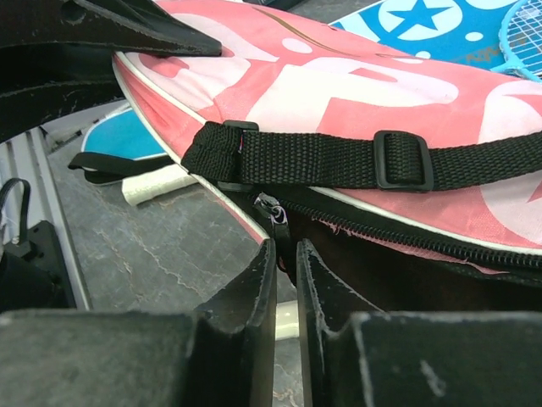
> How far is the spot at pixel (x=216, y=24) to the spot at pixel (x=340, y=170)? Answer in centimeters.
approximately 14.3 centimeters
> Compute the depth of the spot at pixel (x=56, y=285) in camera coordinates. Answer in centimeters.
approximately 35.4 centimeters
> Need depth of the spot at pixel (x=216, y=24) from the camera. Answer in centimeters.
approximately 21.8 centimeters
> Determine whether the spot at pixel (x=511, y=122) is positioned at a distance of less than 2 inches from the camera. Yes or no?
no
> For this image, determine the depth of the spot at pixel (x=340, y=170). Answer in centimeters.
approximately 12.7 centimeters
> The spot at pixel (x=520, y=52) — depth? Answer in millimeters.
approximately 348 millimeters
